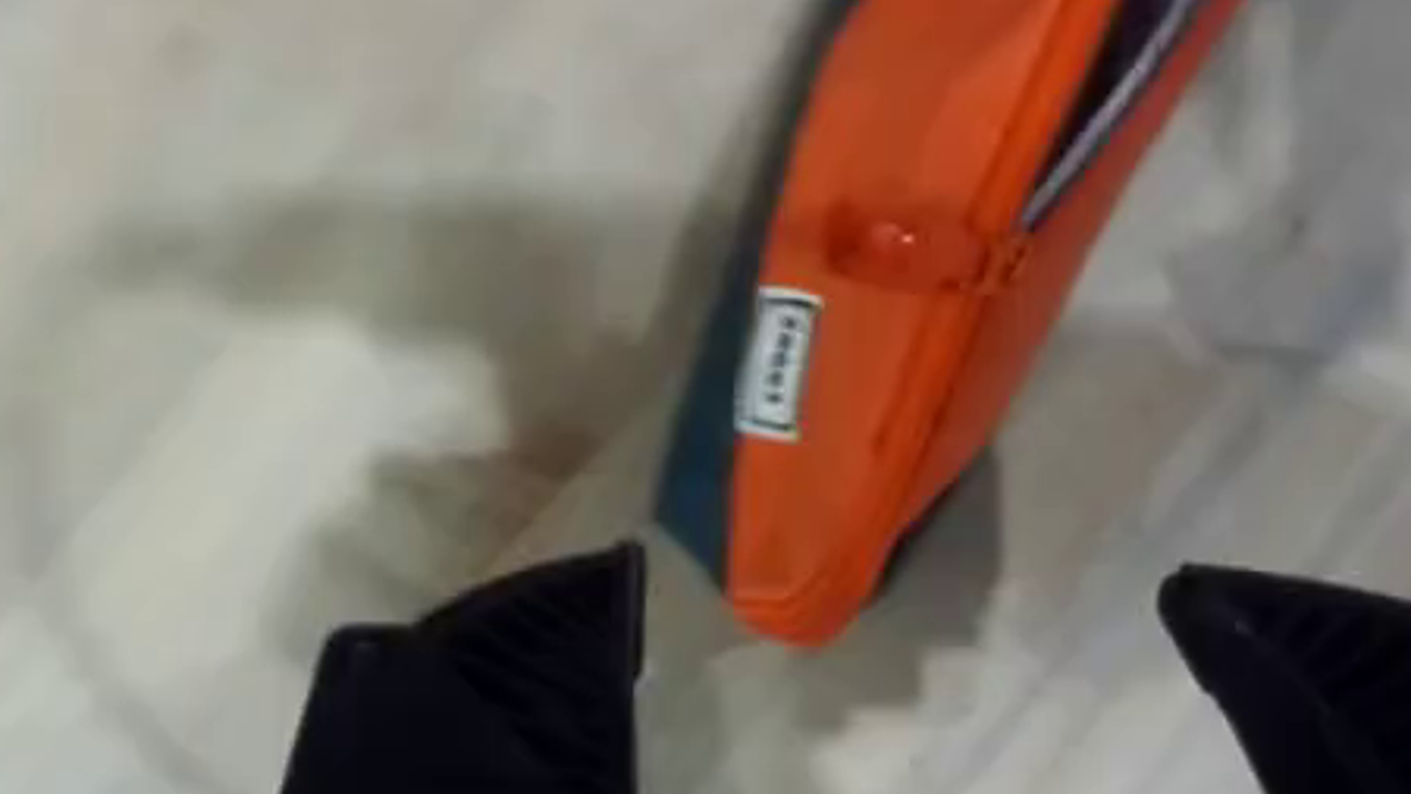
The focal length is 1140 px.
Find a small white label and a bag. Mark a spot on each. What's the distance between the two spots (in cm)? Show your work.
Small white label: pixel (788, 309), depth ~ 25.1 cm
Bag: pixel (1011, 54), depth ~ 20.9 cm
Difference across the image ~ 5.3 cm
Depth difference = 25.1 - 20.9 = 4.2 cm
Distance = sqrt(difference across the image**2 + depth difference**2) = sqrt(5.3**2 + 4.2**2) = 6.8 cm
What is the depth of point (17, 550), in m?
0.282
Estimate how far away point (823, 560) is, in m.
0.254
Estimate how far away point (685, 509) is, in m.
0.305
